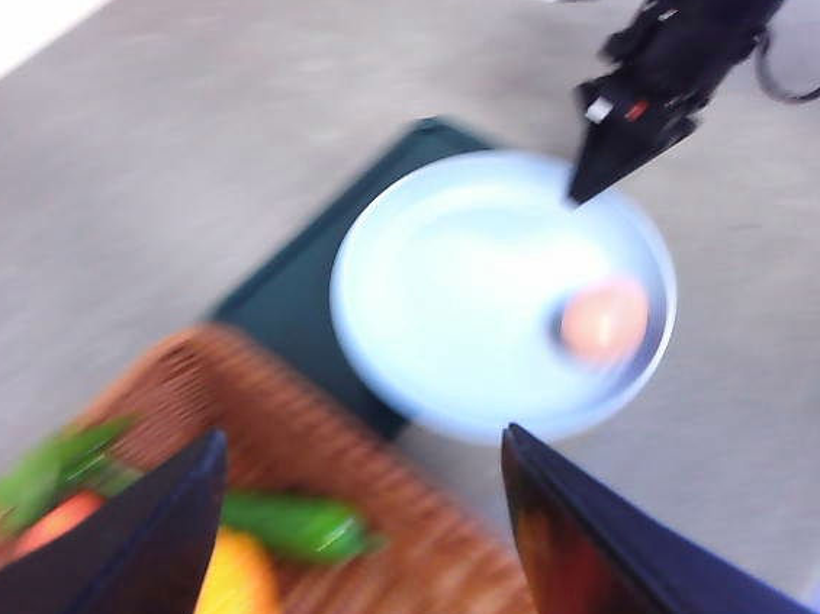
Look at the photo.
To grasp the egg near (605, 318), the gripper must open about 5.5 centimetres.
